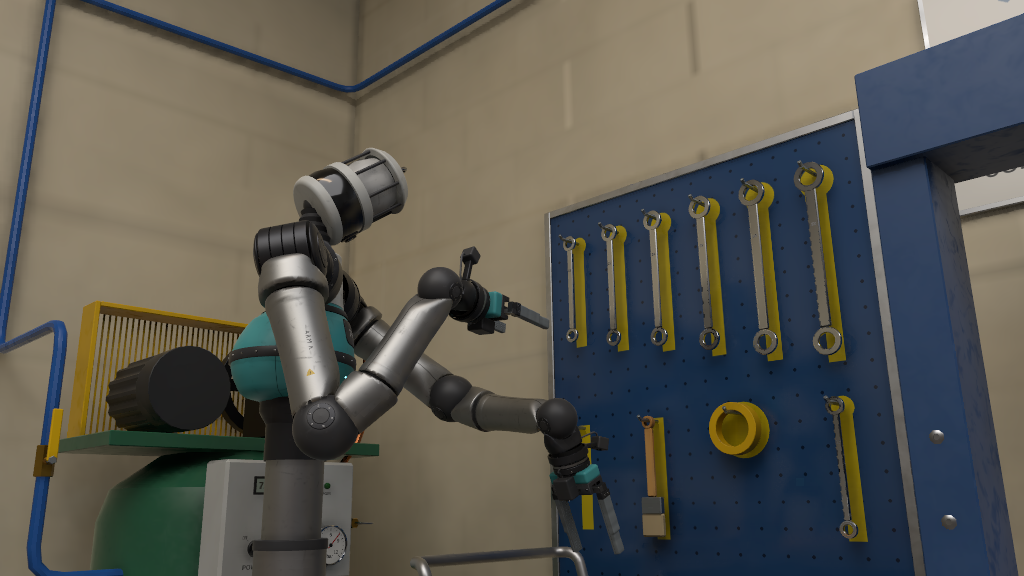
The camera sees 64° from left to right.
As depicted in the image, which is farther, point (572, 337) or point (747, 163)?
point (572, 337)

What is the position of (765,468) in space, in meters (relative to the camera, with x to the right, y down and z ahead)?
(0.499, 0.356, 1.601)

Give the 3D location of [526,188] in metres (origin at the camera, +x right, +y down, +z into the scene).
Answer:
(0.040, -0.276, 2.253)

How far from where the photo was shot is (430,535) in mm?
2278

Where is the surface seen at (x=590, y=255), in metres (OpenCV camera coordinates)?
(0.195, -0.081, 2.018)

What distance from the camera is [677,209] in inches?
73.16

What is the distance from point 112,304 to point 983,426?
1.786 m

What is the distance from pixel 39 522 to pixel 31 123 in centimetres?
110.3

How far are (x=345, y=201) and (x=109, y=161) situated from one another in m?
1.208

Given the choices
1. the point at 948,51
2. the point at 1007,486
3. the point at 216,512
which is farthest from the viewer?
the point at 216,512

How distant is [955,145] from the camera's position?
40.58 inches

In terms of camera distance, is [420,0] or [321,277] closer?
[321,277]

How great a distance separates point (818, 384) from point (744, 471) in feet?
0.760

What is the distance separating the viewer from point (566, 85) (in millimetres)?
2214

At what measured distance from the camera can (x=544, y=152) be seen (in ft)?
7.310

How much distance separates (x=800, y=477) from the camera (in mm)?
1548

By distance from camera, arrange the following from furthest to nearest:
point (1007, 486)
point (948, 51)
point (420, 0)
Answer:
1. point (420, 0)
2. point (1007, 486)
3. point (948, 51)

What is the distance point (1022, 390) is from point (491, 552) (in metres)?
0.982

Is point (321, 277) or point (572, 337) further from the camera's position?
point (572, 337)

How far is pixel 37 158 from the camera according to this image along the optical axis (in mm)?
2151

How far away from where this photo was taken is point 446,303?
121.5 cm

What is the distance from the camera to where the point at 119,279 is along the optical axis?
7.362ft

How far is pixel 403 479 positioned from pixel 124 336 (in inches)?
34.49
